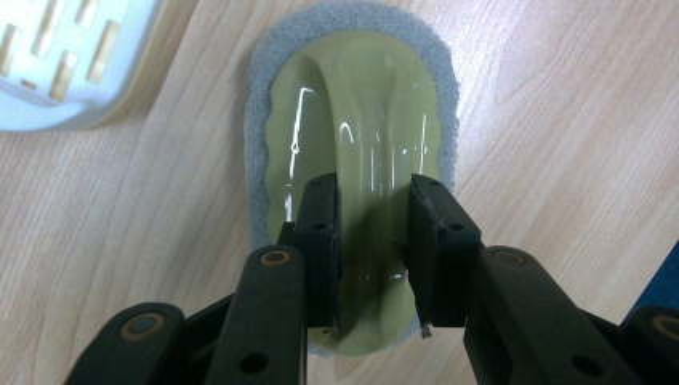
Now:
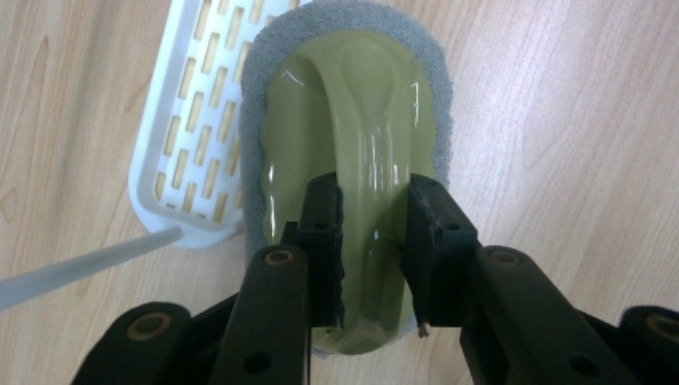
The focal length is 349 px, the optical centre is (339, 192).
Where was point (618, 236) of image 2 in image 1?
[574, 201]
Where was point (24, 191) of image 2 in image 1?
out of view
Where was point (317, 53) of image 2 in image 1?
moved
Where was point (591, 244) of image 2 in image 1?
[546, 206]
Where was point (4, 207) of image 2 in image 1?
out of view
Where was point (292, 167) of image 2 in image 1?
moved
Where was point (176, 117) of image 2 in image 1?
out of view
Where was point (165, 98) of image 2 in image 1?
out of view
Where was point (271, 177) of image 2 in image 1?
moved
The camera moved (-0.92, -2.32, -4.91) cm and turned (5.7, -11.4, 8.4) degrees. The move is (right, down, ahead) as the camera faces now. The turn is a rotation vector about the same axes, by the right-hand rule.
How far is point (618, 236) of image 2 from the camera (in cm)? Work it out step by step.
In image 1: (574, 201)
Lens distortion: small
Without the rotation = (574, 201) rotated by (-5.7, 11.4, -8.4) degrees = (694, 194)
Parallax in x = 694 - 618 = 76 px
Pixels from centre = 694 - 339 = 355 px
Depth = (focal length · move right - pixels from centre · move ahead) / parallax = (349 · (-0.92) - 355 · (-4.91)) / 76 = (-321.08 - (-1743.05)) / 76 = 1421.97 / 76 = 18.7 cm
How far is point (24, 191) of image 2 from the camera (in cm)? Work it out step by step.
In image 1: out of view, so can't triangulate
Depth ≈ 20.8 cm
